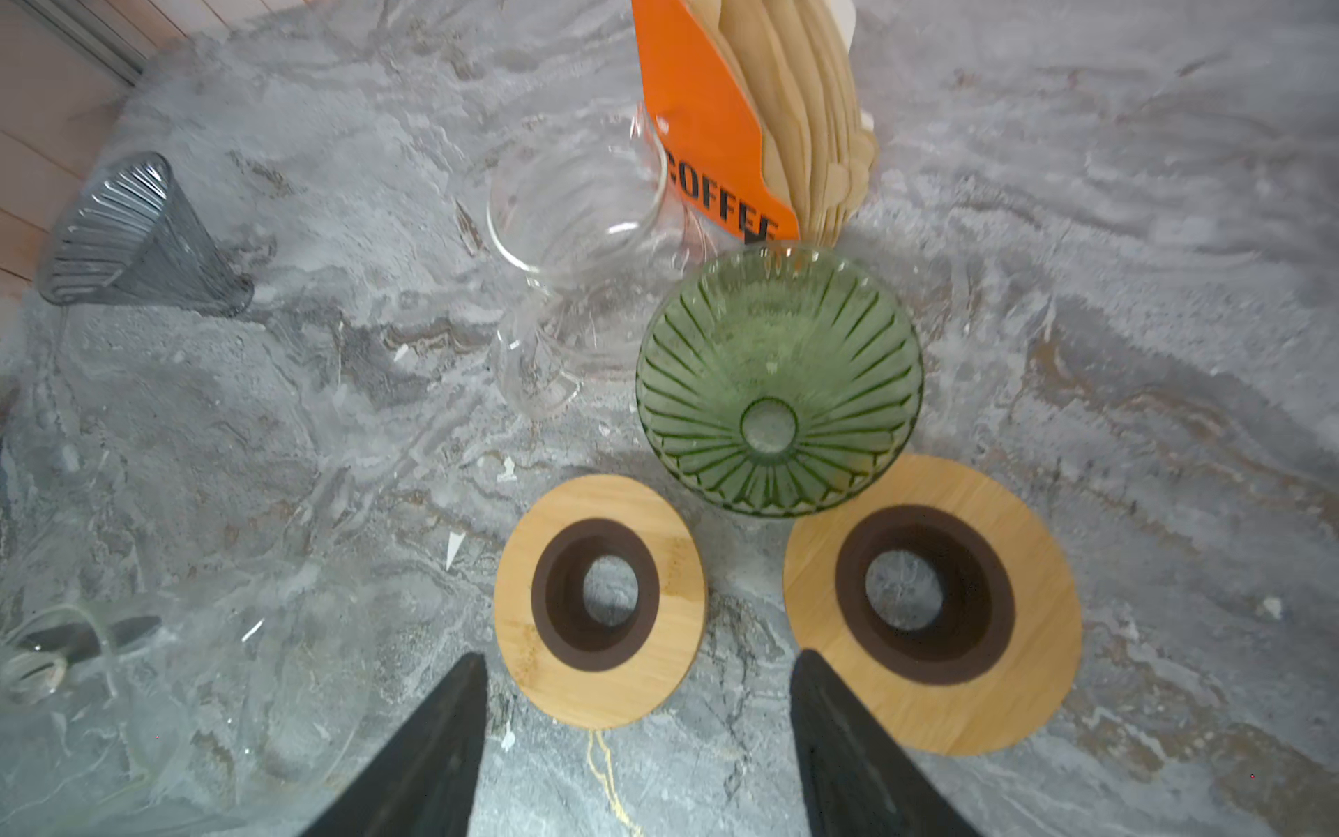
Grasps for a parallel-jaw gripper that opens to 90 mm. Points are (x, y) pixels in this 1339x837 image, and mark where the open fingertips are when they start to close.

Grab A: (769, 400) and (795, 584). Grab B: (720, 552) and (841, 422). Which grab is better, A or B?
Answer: A

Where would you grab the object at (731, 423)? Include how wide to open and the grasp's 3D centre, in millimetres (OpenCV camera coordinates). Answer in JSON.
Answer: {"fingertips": [[757, 443], [760, 552]], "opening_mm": 39, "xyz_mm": [47, 31, 181]}

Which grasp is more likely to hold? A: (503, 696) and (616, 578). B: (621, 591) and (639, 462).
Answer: A

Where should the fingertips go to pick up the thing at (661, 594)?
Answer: [[591, 576], [681, 755]]

